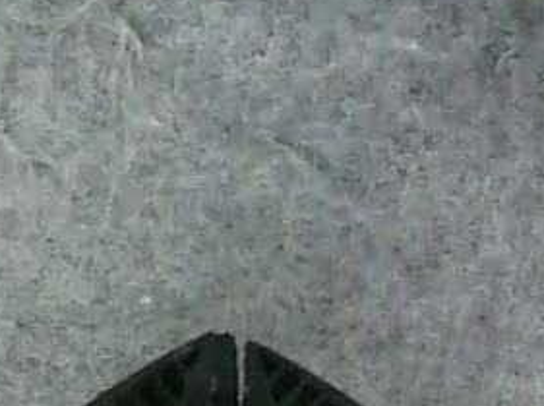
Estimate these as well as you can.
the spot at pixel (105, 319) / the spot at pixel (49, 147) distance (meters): 0.046
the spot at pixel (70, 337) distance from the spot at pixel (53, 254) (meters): 0.023
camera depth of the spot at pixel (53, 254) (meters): 0.219
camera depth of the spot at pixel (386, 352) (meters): 0.227
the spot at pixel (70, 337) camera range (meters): 0.225
